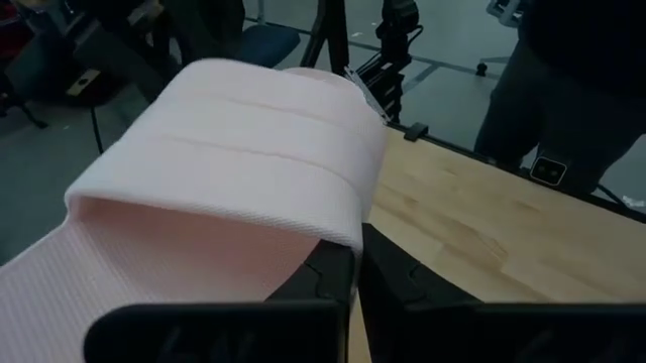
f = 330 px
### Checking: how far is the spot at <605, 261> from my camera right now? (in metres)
0.433

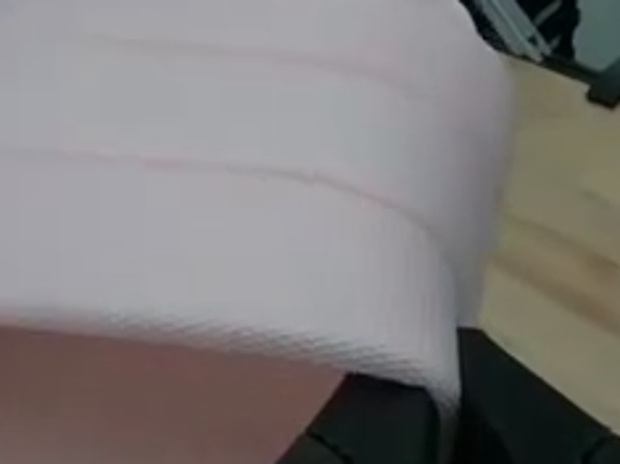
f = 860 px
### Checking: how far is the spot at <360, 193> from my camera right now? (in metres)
0.106

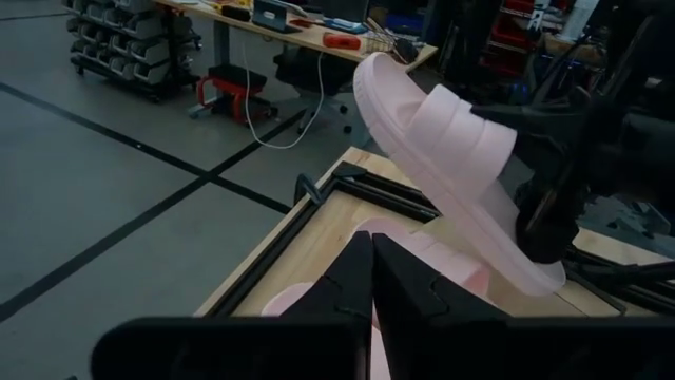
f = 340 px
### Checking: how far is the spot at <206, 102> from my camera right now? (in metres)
2.675

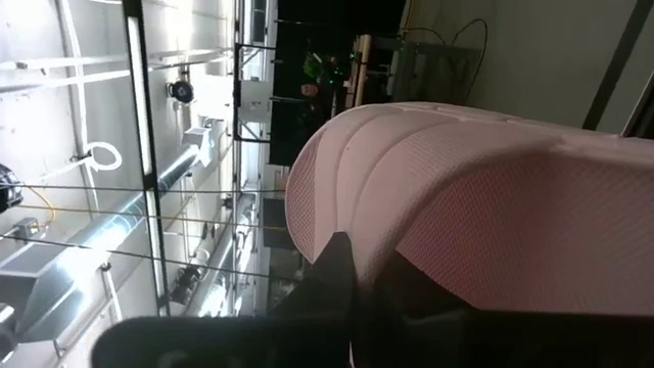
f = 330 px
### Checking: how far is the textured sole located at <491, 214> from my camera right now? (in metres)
0.123

